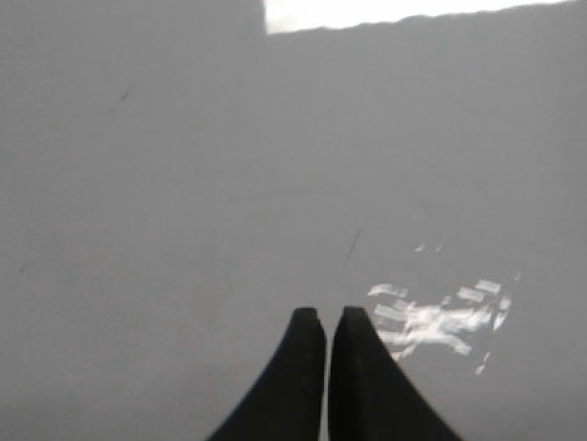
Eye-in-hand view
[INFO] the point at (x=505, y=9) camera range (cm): 25
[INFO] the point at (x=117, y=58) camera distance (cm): 24
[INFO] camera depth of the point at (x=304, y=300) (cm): 22
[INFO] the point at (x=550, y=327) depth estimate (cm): 22
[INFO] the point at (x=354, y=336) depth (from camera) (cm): 10
